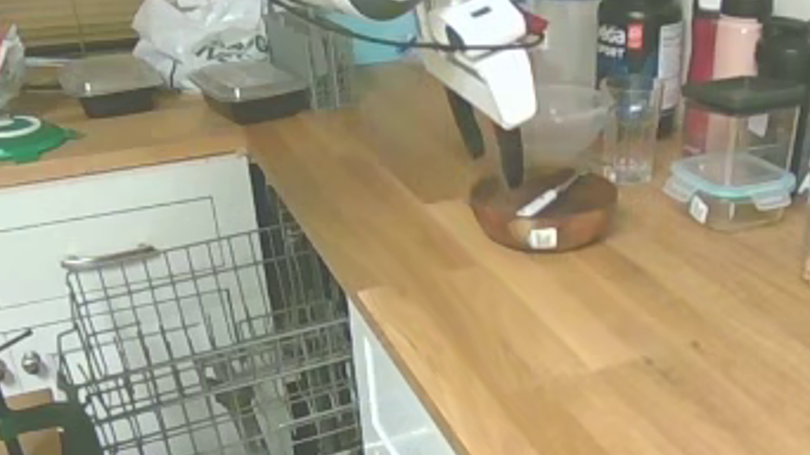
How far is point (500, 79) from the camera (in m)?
0.880
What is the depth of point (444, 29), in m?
0.884
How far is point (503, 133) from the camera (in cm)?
95.6
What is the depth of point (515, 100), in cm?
89.5
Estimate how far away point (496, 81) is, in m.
0.878
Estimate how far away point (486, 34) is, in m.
0.861
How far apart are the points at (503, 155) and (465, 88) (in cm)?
7.9
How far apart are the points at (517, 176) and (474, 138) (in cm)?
8.9
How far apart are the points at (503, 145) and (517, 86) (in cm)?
8.9
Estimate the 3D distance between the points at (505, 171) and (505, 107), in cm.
11.2
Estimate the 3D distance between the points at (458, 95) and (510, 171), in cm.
10.8
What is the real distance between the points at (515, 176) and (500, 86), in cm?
14.1
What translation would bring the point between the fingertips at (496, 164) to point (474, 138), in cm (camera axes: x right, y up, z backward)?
-2.5, 3.2, -1.5
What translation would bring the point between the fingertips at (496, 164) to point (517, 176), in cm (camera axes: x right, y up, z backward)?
2.5, -1.9, 3.8
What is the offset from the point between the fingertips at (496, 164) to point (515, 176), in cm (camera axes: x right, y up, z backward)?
2.2, -2.0, 4.0
